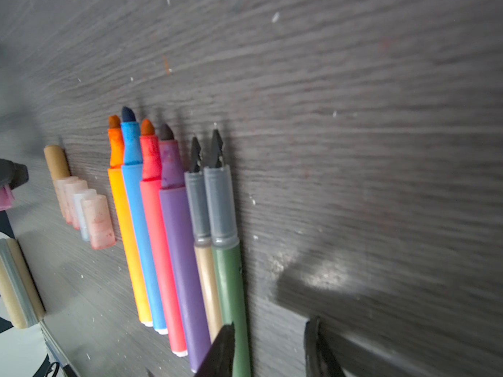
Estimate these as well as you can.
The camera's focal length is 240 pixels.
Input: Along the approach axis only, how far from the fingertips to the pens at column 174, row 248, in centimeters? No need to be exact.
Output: 3 cm
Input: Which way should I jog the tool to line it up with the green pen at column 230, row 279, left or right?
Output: left
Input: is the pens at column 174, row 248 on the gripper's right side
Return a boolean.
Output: false
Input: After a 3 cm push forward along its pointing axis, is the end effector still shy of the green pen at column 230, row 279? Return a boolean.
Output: false
